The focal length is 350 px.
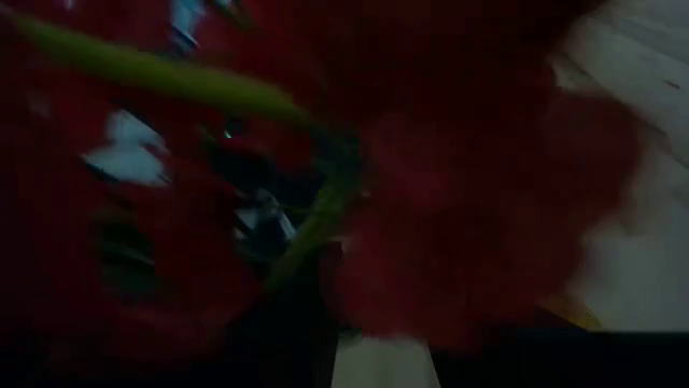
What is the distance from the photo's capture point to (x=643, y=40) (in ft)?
1.26

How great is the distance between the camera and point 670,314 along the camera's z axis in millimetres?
239

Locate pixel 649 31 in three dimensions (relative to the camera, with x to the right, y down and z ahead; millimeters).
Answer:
(337, -183, 386)

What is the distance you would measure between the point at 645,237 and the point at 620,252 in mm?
21

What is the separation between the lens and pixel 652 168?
0.988 feet

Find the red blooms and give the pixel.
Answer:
[463, 216]

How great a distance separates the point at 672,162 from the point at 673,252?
8.6 centimetres

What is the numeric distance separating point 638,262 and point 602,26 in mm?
333

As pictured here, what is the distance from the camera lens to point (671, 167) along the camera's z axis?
29.1 centimetres

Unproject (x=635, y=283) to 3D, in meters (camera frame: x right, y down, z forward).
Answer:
(0.219, 0.067, 0.262)

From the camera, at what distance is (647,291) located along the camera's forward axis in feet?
0.84

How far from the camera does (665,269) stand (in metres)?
0.25

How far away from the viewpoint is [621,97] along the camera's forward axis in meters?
0.36

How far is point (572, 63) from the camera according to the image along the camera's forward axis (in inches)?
17.39
